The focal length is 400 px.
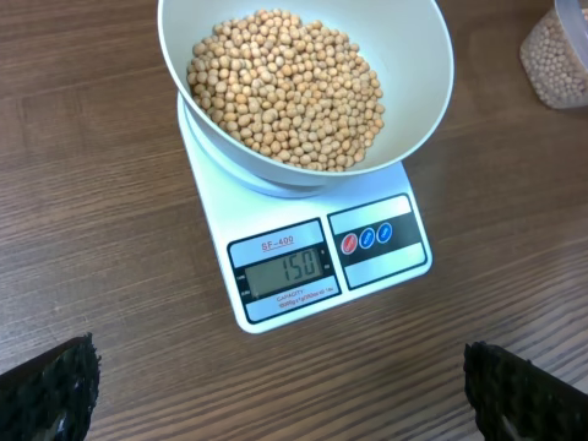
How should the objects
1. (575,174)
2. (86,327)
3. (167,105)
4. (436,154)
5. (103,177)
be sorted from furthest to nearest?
(575,174)
(436,154)
(167,105)
(103,177)
(86,327)

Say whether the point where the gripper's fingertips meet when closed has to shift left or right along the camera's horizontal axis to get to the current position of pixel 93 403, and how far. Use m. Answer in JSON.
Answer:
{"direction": "left", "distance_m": 0.047}

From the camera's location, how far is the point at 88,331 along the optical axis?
24.6 cm

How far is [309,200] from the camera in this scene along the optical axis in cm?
27.6

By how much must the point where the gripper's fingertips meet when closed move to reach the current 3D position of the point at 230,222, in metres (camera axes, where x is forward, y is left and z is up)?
(0.166, 0.040, 0.033)

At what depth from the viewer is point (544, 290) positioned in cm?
33.1

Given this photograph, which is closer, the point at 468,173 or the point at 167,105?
the point at 167,105

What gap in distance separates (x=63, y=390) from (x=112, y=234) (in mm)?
198

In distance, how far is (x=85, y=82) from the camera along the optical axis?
0.28 metres

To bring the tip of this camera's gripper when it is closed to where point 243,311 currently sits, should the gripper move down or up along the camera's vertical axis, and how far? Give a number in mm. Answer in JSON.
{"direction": "down", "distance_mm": 25}

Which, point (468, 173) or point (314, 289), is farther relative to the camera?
point (468, 173)

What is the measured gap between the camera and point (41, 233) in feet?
0.83

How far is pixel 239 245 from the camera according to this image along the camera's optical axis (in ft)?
0.85

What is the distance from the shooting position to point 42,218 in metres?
0.26

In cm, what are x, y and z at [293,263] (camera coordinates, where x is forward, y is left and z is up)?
(26.9, 0.0, -2.9)

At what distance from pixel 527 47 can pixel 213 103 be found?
0.31 meters

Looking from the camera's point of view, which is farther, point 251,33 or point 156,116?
point 156,116

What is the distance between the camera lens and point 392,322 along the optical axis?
0.29 meters

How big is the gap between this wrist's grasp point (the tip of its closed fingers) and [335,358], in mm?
195

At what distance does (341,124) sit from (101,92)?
17.5cm

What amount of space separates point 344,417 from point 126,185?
218mm

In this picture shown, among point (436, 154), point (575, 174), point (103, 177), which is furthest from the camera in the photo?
point (575, 174)

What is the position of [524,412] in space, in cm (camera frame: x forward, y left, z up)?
(7.7, -4.5, -3.7)

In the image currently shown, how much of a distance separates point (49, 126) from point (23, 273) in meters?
0.10

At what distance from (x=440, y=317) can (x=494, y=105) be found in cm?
20.5

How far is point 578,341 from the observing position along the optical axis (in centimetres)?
32.6

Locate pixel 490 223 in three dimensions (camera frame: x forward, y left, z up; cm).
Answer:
(33.4, -16.5, -0.3)
